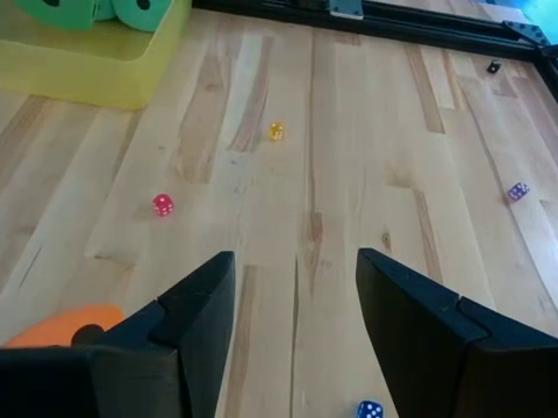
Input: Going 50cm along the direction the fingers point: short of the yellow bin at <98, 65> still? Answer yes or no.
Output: No.
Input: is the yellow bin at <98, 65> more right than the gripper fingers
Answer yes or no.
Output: No.
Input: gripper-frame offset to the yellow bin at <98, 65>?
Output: Left: 17.2cm, then up: 5.7cm, then forward: 28.6cm.
